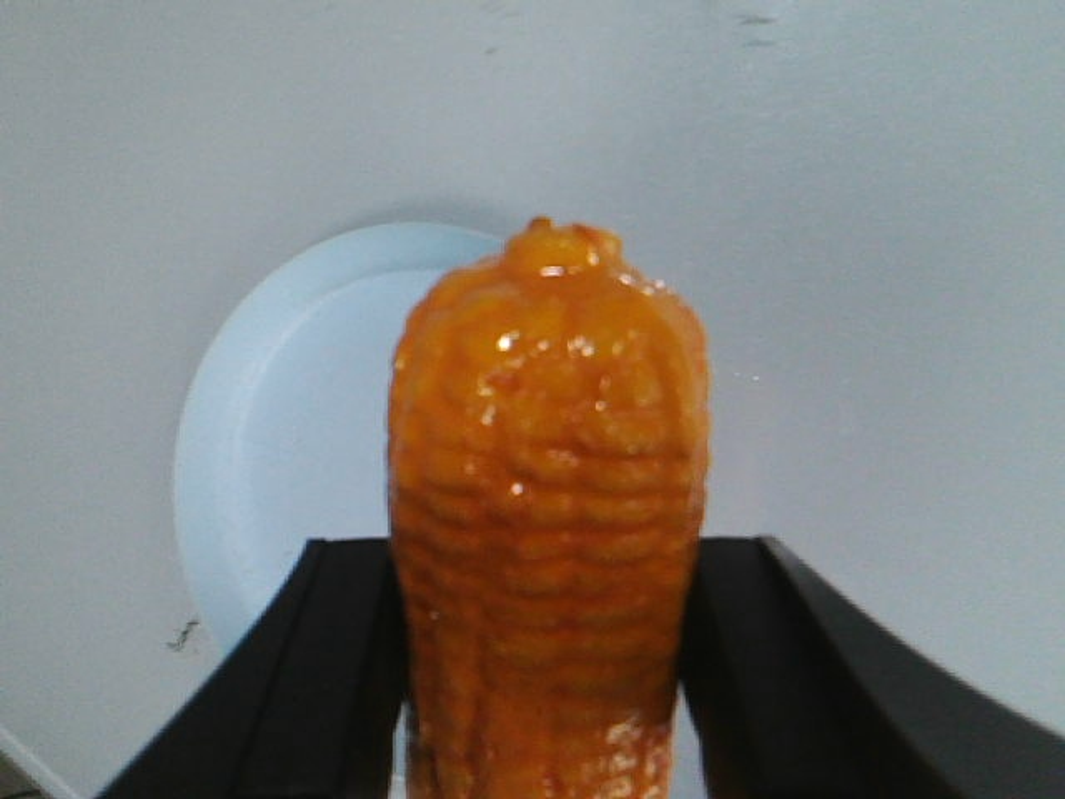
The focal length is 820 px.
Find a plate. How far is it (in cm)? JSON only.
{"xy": [278, 461], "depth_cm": 30.8}
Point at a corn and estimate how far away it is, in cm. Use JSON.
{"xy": [549, 420], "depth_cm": 9.2}
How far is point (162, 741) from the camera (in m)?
0.074
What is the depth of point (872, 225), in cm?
24.9
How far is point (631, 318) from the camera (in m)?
0.096
